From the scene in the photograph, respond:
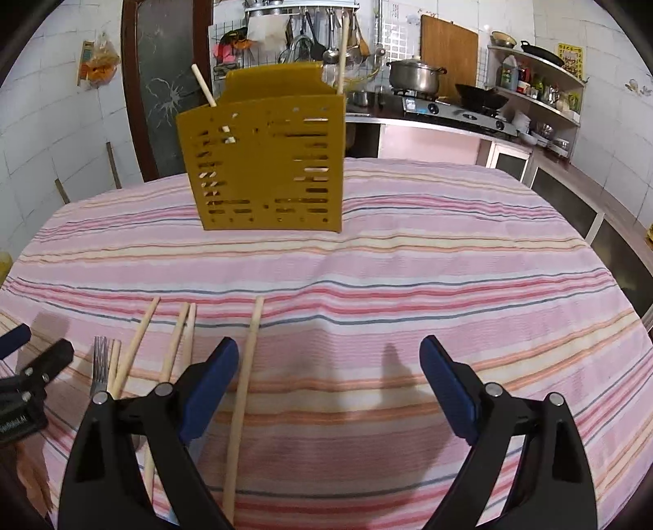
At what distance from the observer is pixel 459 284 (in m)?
0.182

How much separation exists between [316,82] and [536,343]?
309 mm

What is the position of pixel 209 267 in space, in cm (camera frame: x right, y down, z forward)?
(-10.1, 0.0, 19.9)

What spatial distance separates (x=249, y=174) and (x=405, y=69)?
1097 millimetres

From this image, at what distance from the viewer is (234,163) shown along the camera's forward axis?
0.199 metres

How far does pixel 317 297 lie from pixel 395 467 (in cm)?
12.1

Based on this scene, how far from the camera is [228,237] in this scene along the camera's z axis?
0.233 m

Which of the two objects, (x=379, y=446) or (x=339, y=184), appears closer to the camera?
(x=379, y=446)

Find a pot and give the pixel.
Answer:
[415, 77]

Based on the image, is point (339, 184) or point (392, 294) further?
point (339, 184)

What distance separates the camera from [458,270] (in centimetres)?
19.3

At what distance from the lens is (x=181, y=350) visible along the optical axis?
0.460 ft

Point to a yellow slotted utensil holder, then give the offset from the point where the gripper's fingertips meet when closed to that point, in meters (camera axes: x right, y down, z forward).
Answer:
[265,163], offset (-0.055, -0.127, 0.071)

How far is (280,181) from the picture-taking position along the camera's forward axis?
211 millimetres

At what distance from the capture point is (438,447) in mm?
97

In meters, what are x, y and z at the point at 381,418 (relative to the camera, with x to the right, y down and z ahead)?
(0.028, 0.080, 0.113)

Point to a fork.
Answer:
(100,362)

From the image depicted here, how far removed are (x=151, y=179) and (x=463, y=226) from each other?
187.1cm

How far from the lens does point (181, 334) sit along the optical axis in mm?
149

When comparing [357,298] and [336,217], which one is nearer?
[357,298]

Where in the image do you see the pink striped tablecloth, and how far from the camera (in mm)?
(449, 264), 199 mm
